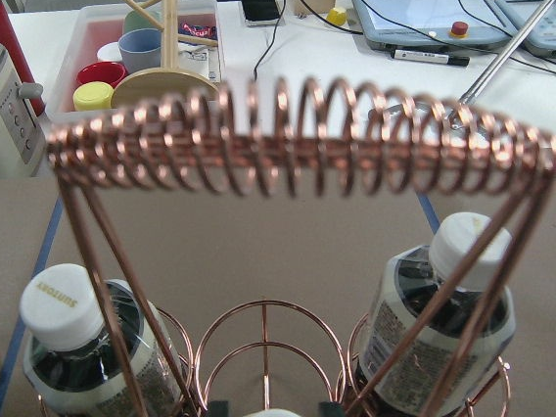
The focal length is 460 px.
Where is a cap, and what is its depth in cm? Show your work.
Pixel: (59, 308)
Endpoints: (45, 270), (73, 348)
Size in pixels = sqrt((73 - 45)^2 + (348 - 270)^2) = 83 px
Real size ≈ 3.3 cm
Distance = focal length * real size / size in pixels = 460 * 3.3 / 83 = 18.3 cm
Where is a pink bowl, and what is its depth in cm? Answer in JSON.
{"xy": [109, 71], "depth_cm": 71.9}
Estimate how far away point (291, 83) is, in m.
0.844
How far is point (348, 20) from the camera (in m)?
1.006
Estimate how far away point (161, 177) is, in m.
0.089
